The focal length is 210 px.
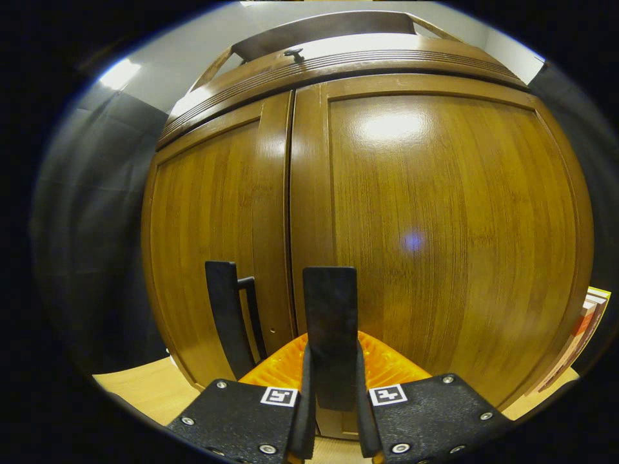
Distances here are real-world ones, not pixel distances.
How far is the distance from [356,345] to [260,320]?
101mm

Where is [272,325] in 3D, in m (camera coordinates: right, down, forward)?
(-0.035, 0.095, 0.167)

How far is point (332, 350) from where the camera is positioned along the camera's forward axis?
0.346ft

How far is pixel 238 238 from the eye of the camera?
191mm

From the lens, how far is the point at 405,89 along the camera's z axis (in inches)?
5.24

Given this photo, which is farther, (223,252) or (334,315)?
(223,252)

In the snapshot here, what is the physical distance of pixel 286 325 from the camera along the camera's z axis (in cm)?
16.3

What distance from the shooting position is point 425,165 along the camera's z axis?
131mm

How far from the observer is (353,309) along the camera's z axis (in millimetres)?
109

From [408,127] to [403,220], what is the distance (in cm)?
9.1

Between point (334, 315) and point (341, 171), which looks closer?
point (334, 315)

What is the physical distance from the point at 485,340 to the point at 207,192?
0.327 metres

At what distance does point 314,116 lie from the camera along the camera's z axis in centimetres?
16.6

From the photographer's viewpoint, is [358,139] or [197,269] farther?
[197,269]

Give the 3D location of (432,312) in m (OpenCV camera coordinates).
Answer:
(0.091, 0.070, 0.125)

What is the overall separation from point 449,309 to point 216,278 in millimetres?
178

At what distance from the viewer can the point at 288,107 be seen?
17.9cm
